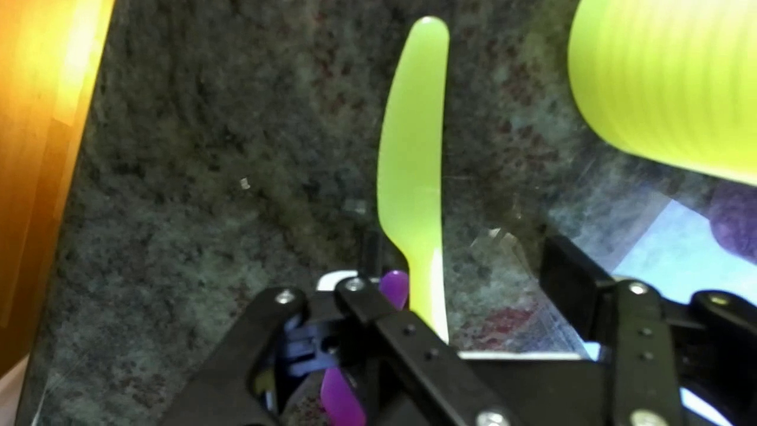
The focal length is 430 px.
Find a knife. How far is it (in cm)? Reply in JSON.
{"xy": [413, 160], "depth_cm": 15.1}
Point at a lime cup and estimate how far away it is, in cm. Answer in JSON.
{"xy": [669, 77], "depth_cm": 9.9}
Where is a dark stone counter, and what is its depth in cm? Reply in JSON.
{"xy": [207, 194], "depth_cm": 15.8}
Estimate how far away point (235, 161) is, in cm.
15.3
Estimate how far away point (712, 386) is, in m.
0.114
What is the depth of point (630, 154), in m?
0.150
